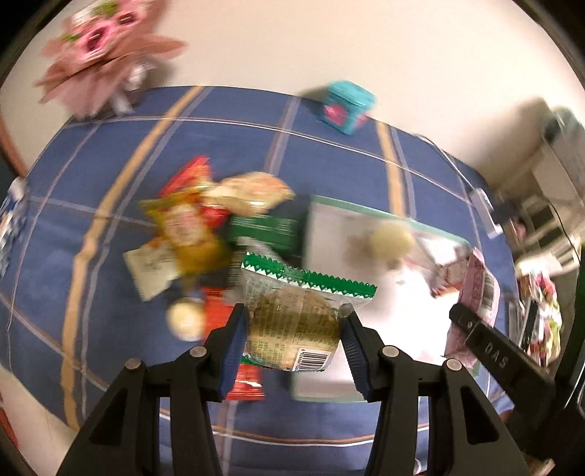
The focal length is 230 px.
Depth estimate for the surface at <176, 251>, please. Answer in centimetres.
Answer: 18.6 cm
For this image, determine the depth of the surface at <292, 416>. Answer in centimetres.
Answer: 18.9 cm
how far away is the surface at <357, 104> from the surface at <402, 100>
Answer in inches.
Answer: 6.9 in
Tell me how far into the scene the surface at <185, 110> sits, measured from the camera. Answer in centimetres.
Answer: 33.9 cm
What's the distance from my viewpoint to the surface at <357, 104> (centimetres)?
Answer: 31.4 cm
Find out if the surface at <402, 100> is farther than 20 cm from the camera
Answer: Yes
